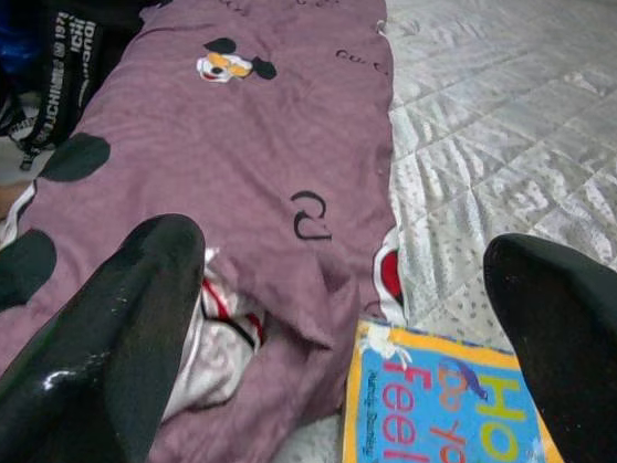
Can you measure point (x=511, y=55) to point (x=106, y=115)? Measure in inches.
30.8 inches
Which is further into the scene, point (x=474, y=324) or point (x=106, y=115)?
Point (x=106, y=115)
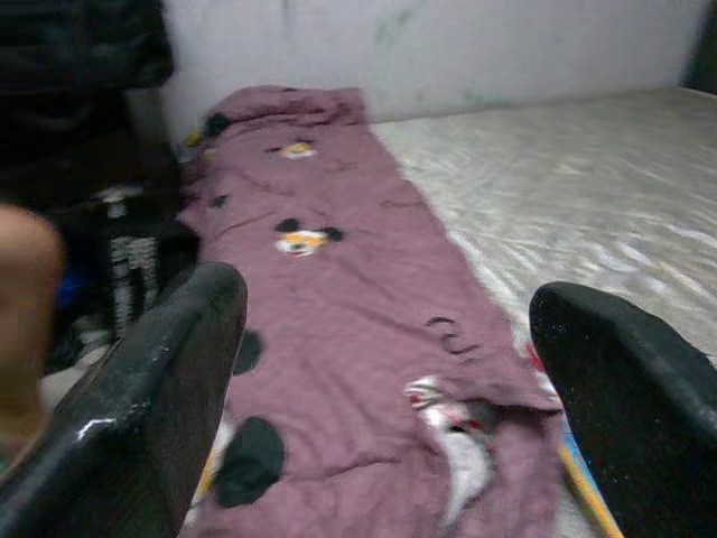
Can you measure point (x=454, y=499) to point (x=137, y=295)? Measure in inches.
35.5 inches
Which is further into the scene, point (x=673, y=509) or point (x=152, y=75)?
Point (x=152, y=75)
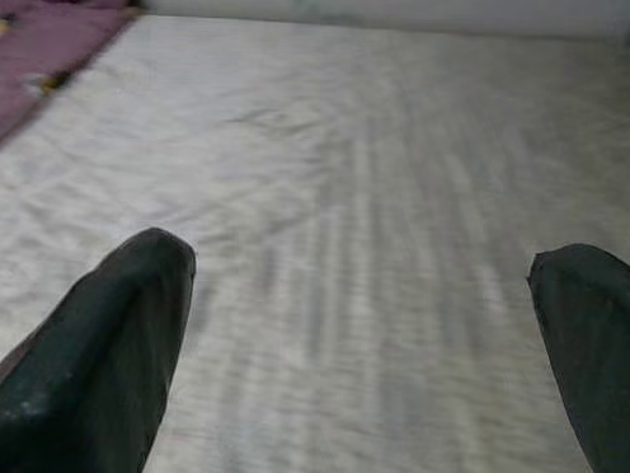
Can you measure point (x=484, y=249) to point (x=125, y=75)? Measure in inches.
29.0 inches
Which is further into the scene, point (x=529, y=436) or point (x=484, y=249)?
Point (x=484, y=249)
